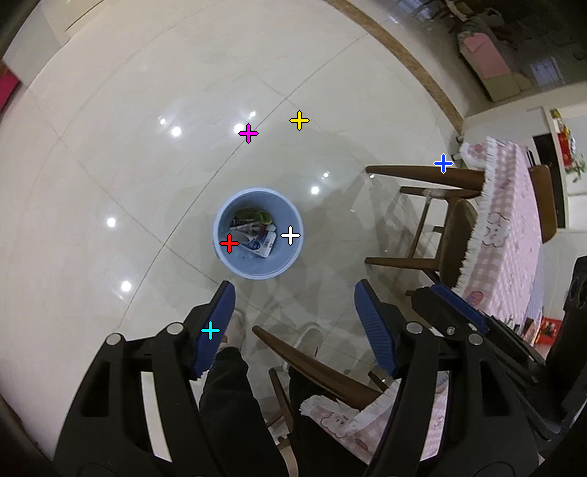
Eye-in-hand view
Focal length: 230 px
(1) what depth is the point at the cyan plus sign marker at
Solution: 8.4 centimetres
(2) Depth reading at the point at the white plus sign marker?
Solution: 67.4 centimetres
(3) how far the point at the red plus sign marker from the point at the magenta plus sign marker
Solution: 43.5 centimetres
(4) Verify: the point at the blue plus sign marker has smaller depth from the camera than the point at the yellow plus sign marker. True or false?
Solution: false
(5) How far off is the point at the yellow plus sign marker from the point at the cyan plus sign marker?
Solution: 95.9 centimetres
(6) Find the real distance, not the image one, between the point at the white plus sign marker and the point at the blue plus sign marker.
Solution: 122.9 centimetres
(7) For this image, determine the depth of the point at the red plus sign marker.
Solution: 76.6 centimetres
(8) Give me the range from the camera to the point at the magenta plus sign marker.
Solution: 82.9 centimetres
